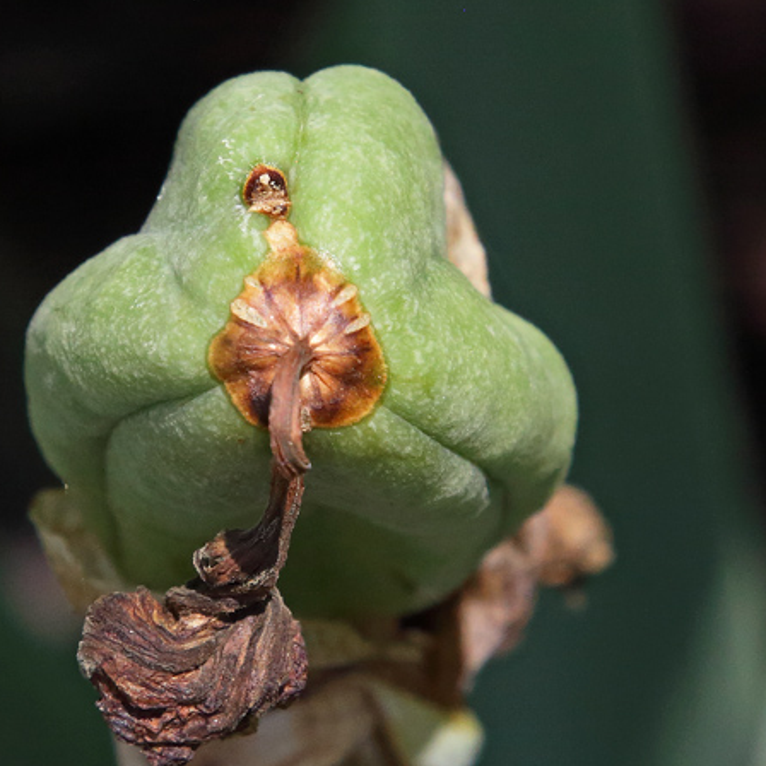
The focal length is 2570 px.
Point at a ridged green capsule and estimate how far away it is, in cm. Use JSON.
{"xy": [421, 318], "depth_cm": 13.7}
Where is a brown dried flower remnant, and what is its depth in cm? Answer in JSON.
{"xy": [236, 597], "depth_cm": 14.0}
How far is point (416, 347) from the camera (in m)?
0.137
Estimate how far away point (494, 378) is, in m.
0.140
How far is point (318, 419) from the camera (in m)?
0.136
